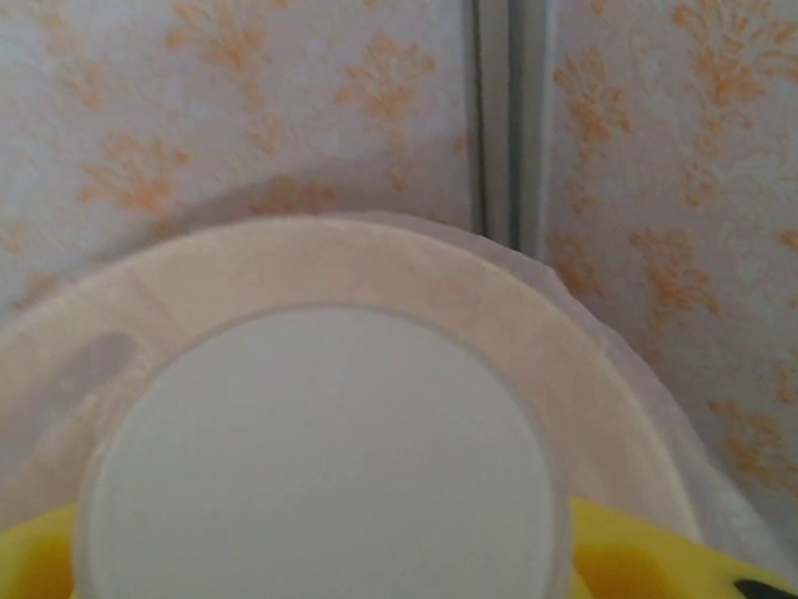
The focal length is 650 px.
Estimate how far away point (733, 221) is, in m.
0.266
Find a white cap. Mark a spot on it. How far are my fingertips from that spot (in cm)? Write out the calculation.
Where the fingertips would meet: pixel (344, 506), depth ~ 9.3 cm
White cap: pixel (326, 493), depth ~ 5.9 cm
Ahead = object depth - fingertip depth = 5.9 - 9.3 = -3.4 cm
Right of the fingertips ~ -0.2 cm
Down from the fingertips ~ -1.4 cm
Total distance = sqrt(ahead**2 + right**2 + down**2) = sqrt((-3.4)**2 + (-0.2)**2 + (-1.4)**2) = 3.7 cm
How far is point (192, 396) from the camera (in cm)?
6.4
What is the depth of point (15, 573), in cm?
6.5
